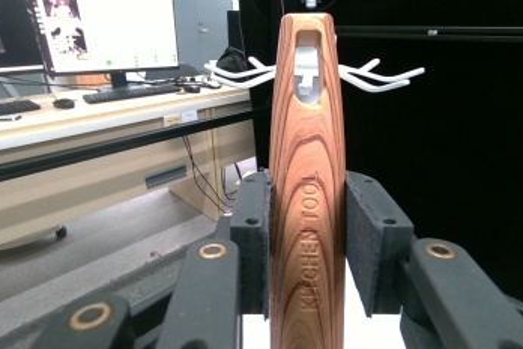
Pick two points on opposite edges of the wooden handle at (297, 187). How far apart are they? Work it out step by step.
Physical size ~ 2.2 cm
Edges: (272, 187), (344, 187)
Size in the image = 344 - 272 = 72 px
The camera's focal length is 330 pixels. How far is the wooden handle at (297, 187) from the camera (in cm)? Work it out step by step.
Depth = focal length * physical size / size in the image = 330 * 2.2 / 72 = 10.1 cm
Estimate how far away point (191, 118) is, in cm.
153.3
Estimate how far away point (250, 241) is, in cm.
7.6
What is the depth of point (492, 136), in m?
0.96
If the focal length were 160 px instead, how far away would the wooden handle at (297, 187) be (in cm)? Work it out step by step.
Depth = focal length * physical size / size in the image = 160 * 2.2 / 72 = 4.9 cm
